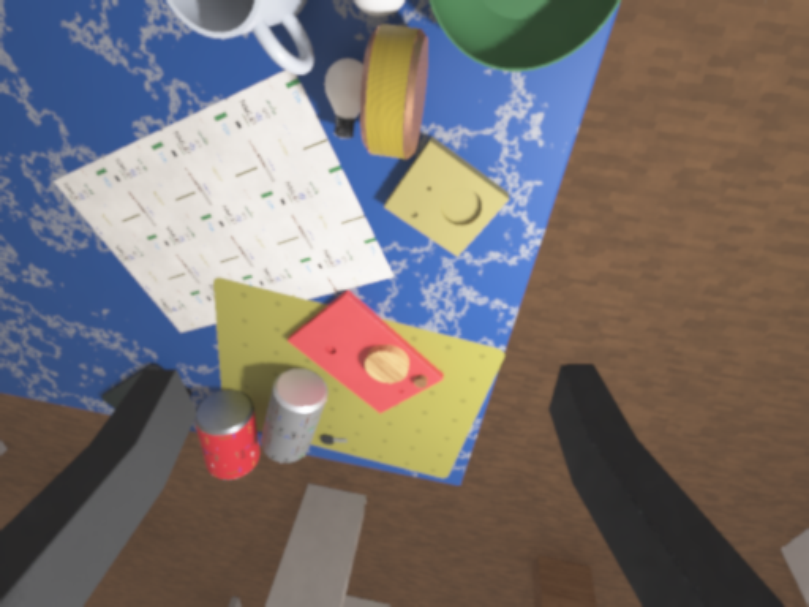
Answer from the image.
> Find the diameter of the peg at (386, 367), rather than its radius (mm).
50 mm
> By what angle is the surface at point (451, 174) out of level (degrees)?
0 deg
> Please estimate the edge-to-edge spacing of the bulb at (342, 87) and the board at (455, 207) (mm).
54 mm
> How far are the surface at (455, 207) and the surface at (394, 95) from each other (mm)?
139 mm
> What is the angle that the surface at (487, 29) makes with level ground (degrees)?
38 deg
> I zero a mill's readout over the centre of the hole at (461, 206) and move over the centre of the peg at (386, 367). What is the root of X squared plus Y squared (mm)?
213 mm
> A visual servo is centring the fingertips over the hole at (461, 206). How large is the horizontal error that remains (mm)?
85 mm
